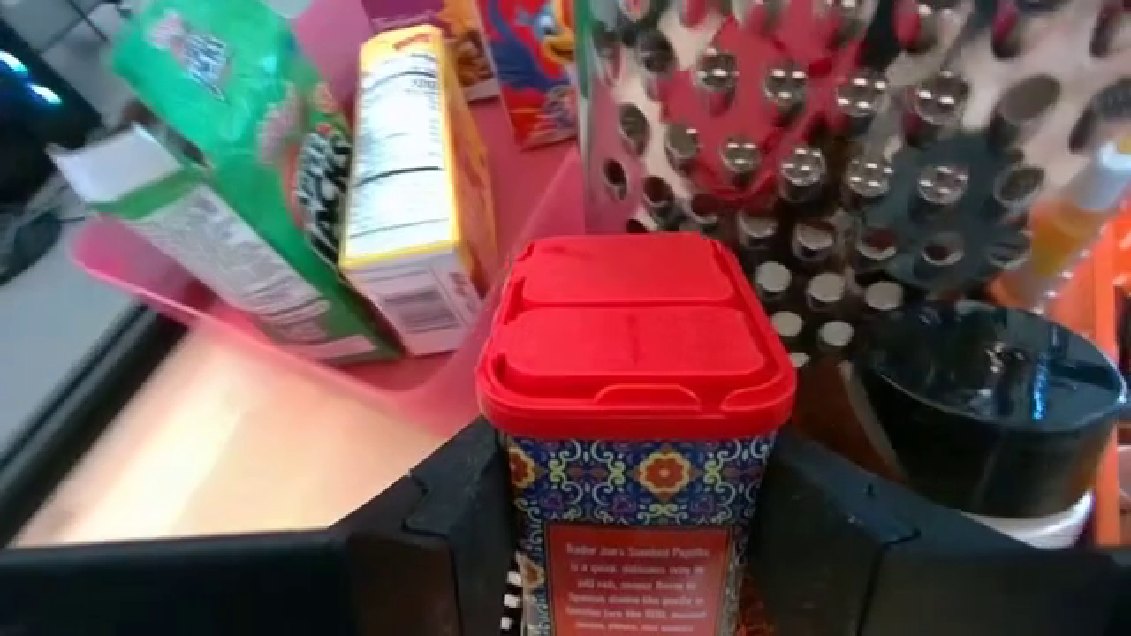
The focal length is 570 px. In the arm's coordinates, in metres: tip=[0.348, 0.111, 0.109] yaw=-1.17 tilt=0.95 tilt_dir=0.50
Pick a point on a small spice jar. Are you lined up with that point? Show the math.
Small spice jar: pixel (631, 382)
Spot straight below the gripper: (623, 423)
Error right in the picture ~ 0.002 m
Error up in the picture ~ -0.010 m (measured in the arm's xy plane; from this camera angle, the point appears above the landing spot)
Picture right, in the arm's axes = (cos(yaw), sin(yaw)) = (cos(-1.17), sin(-1.17)) = (0.390, -0.921)
Picture up, in the arm's axes = (-sin(yaw), cos(yaw)) = (0.921, 0.390)
Move = error right * picture right + error up * picture up = 0.002 * (0.390, -0.921) + (-0.010) * (0.921, 0.390) = (-0.008, -0.006) m
Target = tip + move = (0.348, 0.111) + (-0.008, -0.006) = (0.340, 0.105) m
Distance to move = sqrt((-0.008)**2 + (-0.006)**2) = 0.010 m
Lined up (within 0.02 m)? 0.010 < 0.02, so yes
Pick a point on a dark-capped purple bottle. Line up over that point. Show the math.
Dark-capped purple bottle: pixel (1008, 398)
Spot straight below the gripper: (623, 423)
Error right in the picture ~ 0.067 m
Error up in the picture ~ -0.001 m
Picture right, in the arm's axes = (cos(yaw), sin(yaw)) = (cos(-1.17), sin(-1.17)) = (0.390, -0.921)
Picture up, in the arm's axes = (-sin(yaw), cos(yaw)) = (0.921, 0.390)
Move = error right * picture right + error up * picture up = 0.067 * (0.390, -0.921) + (-0.001) * (0.921, 0.390) = (0.025, -0.062) m
Target = tip + move = (0.348, 0.111) + (0.025, -0.062) = (0.373, 0.049) m
Distance to move = sqrt(0.025**2 + (-0.062)**2) = 0.067 m
Lined up before the move (within 0.02 m)? 0.067 >= 0.02, so no
